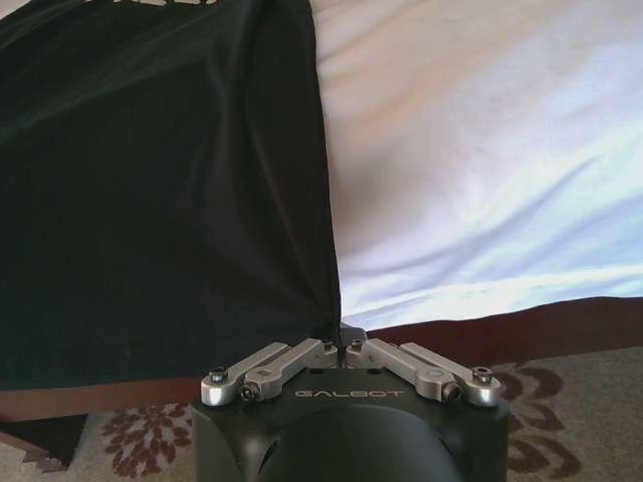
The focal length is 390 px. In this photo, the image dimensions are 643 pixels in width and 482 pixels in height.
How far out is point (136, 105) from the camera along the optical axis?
1.049ft

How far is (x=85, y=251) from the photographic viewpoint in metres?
0.296

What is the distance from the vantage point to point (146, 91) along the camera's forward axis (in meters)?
0.326

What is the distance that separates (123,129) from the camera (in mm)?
309

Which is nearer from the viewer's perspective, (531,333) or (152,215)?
(152,215)

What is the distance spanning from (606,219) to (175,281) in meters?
0.317

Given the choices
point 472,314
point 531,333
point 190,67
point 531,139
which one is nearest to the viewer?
point 531,139

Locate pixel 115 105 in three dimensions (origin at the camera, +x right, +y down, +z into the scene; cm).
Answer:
(-16.7, -11.5, 32.3)

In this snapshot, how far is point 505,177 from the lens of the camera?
265 mm

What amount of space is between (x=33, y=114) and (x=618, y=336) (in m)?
0.642

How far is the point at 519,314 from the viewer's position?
1.414ft

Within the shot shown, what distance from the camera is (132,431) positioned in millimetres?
784

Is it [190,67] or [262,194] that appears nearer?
[262,194]

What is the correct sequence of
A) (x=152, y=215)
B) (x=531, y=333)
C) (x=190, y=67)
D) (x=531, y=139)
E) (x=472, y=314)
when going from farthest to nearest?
(x=531, y=333) → (x=472, y=314) → (x=190, y=67) → (x=152, y=215) → (x=531, y=139)

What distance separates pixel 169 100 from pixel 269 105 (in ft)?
0.291

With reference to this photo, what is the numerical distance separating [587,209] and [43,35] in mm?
549

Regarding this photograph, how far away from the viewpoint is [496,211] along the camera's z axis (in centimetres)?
27.7

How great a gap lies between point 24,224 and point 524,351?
548 millimetres

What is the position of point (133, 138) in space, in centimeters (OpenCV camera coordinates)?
(-14.3, -8.3, 30.4)

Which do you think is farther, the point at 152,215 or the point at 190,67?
the point at 190,67

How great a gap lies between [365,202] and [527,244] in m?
0.133

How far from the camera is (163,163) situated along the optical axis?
0.297 meters

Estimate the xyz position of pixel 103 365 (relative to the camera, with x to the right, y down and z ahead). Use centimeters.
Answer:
(-16.3, 9.2, 29.7)
